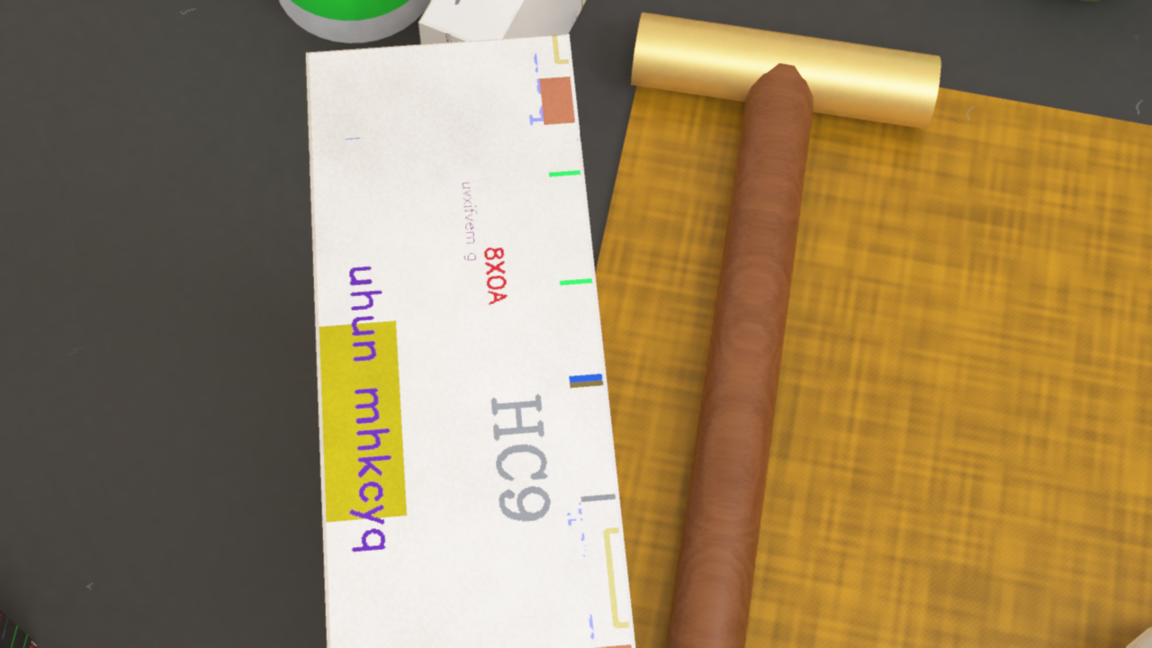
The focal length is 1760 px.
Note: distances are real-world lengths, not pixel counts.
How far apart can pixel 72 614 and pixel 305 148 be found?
7.38 inches

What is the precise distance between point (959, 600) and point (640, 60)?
222 millimetres

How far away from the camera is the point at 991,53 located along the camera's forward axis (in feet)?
2.200

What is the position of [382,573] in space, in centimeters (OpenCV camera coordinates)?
(-3.9, 5.0, 35.5)

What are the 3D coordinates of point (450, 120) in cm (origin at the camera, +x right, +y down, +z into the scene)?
(-2.8, -4.6, 39.9)

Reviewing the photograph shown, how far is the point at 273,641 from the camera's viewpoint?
574 mm

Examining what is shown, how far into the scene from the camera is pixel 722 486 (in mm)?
568

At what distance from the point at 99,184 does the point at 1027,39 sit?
1.159 ft

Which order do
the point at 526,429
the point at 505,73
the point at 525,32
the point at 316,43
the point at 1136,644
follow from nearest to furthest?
1. the point at 526,429
2. the point at 505,73
3. the point at 1136,644
4. the point at 525,32
5. the point at 316,43

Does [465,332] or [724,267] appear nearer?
[465,332]

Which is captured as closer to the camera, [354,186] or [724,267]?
[354,186]

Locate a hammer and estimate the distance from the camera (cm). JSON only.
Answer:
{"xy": [757, 271], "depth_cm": 60.0}

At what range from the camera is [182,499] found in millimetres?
593

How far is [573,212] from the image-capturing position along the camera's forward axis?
1.278 feet

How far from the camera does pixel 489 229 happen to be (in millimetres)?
387

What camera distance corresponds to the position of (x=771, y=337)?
593mm

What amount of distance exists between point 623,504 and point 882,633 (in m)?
0.095

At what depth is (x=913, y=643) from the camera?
0.574 meters
